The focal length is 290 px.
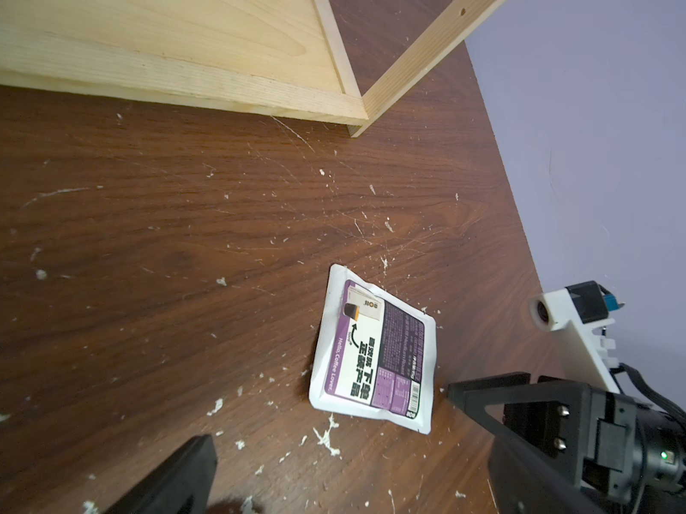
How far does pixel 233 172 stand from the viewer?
189mm

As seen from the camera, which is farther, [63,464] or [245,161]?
[245,161]

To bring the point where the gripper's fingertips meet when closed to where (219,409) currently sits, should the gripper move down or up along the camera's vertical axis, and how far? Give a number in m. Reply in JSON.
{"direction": "down", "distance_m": 0.019}

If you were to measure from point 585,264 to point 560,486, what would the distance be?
22.96 inches

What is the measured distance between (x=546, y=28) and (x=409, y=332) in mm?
564

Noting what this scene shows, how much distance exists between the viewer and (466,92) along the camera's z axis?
1.593 ft

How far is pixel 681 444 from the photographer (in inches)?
7.06

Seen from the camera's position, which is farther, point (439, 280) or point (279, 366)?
point (439, 280)

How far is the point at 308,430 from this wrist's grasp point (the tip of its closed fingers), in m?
0.100

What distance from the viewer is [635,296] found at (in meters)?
0.464

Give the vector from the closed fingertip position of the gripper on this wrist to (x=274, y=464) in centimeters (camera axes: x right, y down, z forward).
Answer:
(-4.0, 5.4, 6.7)

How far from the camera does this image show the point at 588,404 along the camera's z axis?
17.6 cm

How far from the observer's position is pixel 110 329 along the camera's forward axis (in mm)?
131

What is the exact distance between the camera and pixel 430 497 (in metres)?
0.225

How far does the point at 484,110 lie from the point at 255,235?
50.9 cm

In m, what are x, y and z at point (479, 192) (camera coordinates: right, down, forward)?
(0.205, -0.088, 0.434)

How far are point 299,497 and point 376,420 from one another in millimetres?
73

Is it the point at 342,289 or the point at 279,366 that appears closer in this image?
the point at 279,366

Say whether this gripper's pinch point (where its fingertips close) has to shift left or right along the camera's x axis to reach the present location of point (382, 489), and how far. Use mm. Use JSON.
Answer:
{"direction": "right", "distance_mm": 28}

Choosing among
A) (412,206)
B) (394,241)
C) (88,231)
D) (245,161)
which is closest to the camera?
(88,231)

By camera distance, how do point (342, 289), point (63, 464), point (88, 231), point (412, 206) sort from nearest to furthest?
point (63, 464)
point (88, 231)
point (342, 289)
point (412, 206)

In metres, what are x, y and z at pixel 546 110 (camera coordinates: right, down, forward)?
(0.354, -0.236, 0.512)

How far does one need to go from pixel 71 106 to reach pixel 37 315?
0.307 ft

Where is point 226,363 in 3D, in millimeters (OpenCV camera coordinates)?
(-65, 56, 158)

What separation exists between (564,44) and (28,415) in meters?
0.723

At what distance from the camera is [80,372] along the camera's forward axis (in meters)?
0.121

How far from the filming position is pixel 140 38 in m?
0.153
